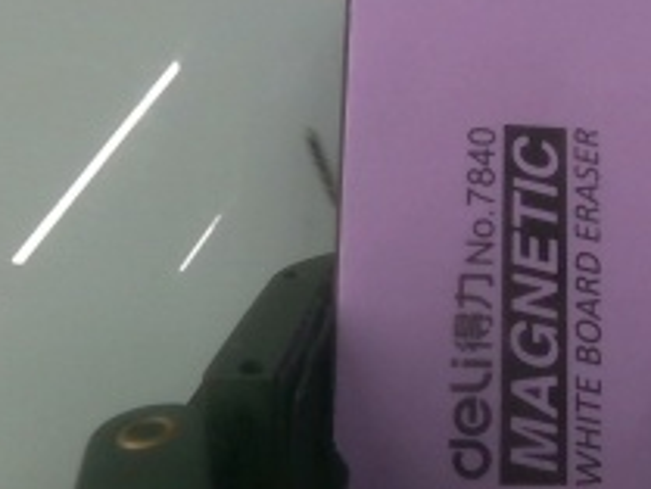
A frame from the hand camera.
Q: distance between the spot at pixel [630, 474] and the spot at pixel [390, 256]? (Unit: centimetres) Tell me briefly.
My estimate is 4 cm.
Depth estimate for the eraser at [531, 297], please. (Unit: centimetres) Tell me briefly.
Close to 8 cm.
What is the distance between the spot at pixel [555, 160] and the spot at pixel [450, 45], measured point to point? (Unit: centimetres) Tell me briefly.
It comes to 2 cm.
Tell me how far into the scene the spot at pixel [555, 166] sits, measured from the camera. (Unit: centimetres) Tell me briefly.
Close to 8 cm.
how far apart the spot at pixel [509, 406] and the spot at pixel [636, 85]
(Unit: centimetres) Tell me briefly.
Looks like 4 cm.
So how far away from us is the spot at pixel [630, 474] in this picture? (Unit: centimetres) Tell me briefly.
Its depth is about 7 cm.
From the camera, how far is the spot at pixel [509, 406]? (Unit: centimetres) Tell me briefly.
It's about 8 cm away.
